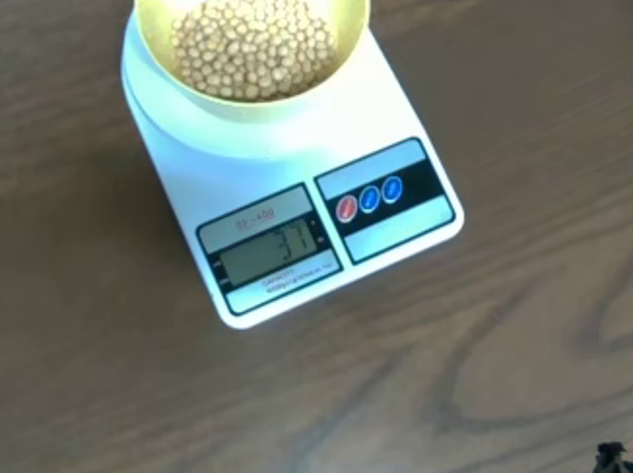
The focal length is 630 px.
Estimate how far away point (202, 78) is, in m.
0.341
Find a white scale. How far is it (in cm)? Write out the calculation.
Position in the image: (313, 196)
Edges: (163, 184), (396, 82)
Apparent span = sqrt((396 - 163)^2 + (184 - 82)^2) = 254 px
True span: about 14.9 cm
Depth = focal length * true span / apparent span = 630 * 14.9 / 254 = 37.0 cm
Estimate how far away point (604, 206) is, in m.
0.382
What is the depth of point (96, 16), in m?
0.408
